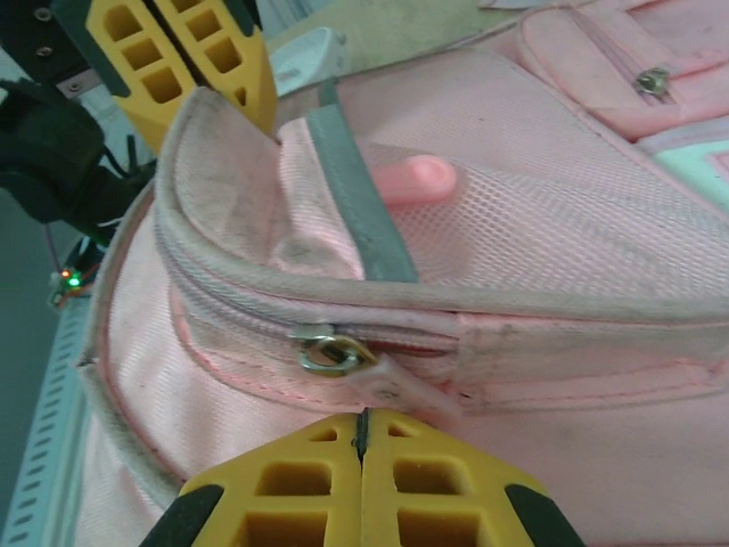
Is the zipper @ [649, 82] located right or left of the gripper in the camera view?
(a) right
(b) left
(a)
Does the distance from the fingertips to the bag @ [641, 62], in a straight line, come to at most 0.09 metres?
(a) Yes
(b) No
(b)
